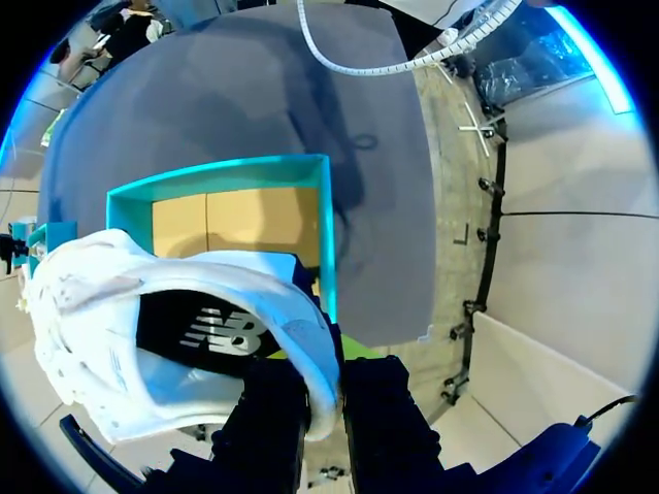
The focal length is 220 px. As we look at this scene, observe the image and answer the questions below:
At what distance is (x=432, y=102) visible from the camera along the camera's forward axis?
3.896 feet

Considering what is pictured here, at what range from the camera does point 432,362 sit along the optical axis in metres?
1.311

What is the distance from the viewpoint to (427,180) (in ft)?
1.327

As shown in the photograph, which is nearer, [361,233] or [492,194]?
[361,233]

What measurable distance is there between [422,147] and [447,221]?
1011mm

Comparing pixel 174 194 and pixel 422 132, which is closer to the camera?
pixel 174 194

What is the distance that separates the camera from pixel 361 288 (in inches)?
15.95

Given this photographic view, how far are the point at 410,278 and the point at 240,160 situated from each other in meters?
0.367

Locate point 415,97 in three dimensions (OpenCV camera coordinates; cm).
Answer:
(19.9, -34.8, 39.1)

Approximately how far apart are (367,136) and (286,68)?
0.250 meters

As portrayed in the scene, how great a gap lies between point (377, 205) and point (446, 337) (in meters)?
1.381

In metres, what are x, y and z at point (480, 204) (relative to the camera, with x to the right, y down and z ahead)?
(1.070, -0.307, 1.264)

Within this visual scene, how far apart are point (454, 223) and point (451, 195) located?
0.600 feet

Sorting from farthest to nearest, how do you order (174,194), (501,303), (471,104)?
(471,104), (501,303), (174,194)

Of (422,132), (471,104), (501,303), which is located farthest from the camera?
(471,104)

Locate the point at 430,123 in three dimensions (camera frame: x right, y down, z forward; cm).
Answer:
(68.5, -84.3, 119.3)

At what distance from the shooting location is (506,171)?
44.34 inches

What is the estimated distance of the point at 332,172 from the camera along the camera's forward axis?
385 millimetres

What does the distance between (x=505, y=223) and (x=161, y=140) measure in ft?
5.704

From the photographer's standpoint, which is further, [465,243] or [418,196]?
[465,243]

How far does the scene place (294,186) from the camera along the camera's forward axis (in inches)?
14.60

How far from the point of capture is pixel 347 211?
0.392 meters

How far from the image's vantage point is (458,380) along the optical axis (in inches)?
52.21
